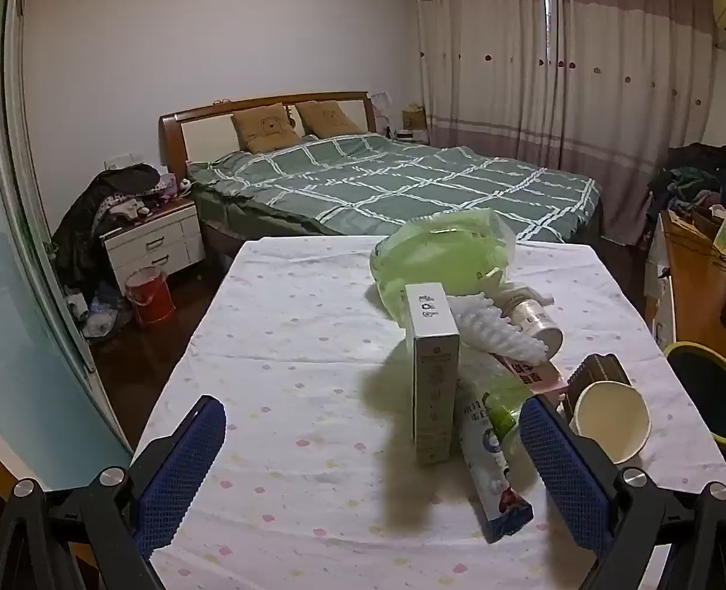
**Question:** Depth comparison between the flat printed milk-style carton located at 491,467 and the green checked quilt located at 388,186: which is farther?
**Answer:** the green checked quilt

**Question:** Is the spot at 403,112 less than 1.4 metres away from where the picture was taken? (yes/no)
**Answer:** no

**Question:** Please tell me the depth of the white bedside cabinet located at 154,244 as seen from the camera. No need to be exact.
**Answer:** It's 1.7 metres away.

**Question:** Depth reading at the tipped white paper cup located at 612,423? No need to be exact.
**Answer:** Maybe 0.2 metres.

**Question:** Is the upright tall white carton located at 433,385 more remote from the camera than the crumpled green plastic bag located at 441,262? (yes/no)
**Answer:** no

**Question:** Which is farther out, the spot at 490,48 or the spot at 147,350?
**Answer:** The spot at 490,48, I'd say.

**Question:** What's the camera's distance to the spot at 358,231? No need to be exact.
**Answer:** The depth is 1.2 metres.

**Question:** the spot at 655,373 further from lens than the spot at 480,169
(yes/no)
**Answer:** no

